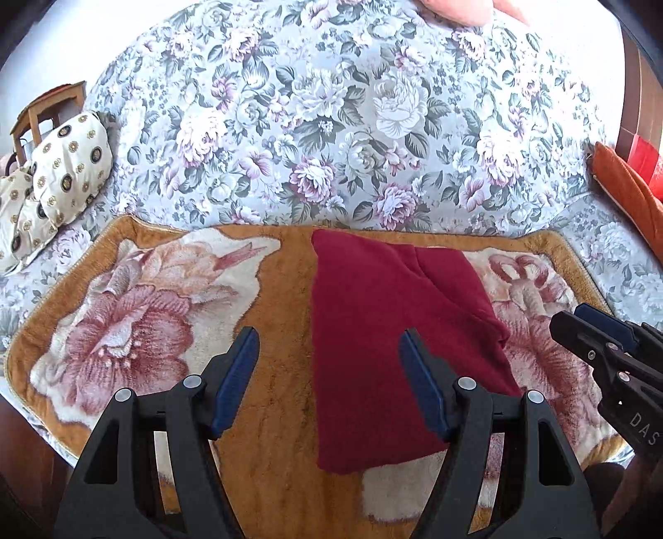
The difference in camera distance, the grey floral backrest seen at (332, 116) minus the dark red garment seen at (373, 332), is 17.6 centimetres.
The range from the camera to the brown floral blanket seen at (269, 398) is 22.6 centimetres.
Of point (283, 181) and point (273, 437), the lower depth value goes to point (273, 437).
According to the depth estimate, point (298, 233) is 44.9 centimetres from the camera.
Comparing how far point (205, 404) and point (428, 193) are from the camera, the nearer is point (205, 404).
